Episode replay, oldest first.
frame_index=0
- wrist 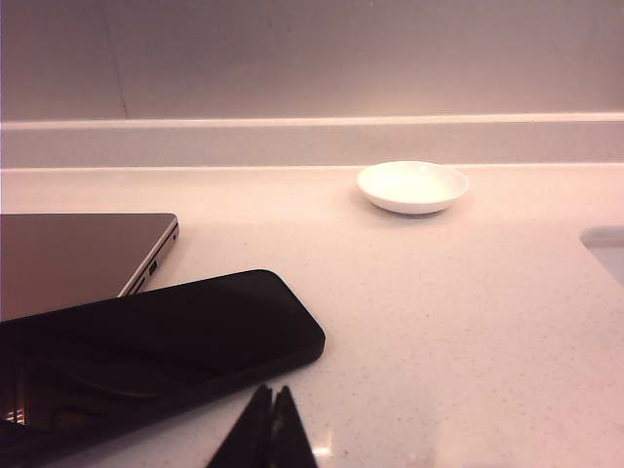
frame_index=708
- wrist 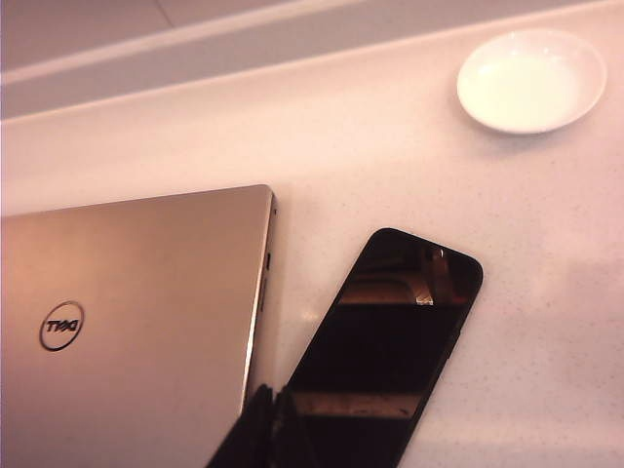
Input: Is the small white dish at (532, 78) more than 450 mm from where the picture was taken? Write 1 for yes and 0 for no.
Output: 0
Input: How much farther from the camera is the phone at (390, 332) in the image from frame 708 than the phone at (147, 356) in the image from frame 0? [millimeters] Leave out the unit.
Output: 60
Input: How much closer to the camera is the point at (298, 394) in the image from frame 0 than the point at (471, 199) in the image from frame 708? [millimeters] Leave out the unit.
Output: 98
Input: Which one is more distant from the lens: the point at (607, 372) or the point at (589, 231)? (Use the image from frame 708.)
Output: point at (589, 231)
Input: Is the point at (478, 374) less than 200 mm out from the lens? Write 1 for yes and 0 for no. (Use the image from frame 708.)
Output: 0
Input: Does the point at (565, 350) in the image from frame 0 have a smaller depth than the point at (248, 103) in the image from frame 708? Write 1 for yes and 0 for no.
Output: 1
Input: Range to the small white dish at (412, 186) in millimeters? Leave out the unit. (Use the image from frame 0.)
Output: 439
